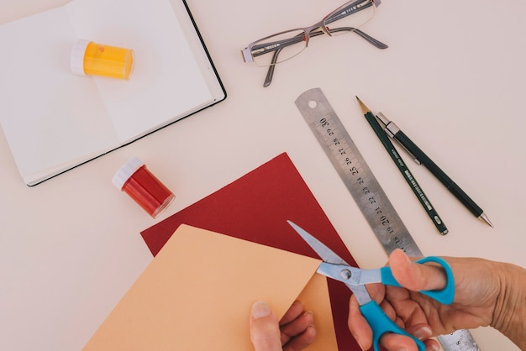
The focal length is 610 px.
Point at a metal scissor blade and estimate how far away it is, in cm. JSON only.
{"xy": [330, 259], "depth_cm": 49.5}
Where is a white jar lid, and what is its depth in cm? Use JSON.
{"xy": [78, 56], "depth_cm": 53.9}
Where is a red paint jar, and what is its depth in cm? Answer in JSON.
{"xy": [143, 186], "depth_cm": 52.2}
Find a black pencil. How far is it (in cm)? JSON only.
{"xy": [403, 169], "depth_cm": 54.2}
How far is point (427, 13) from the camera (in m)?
0.572
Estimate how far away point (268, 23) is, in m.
0.572
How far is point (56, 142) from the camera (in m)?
0.543
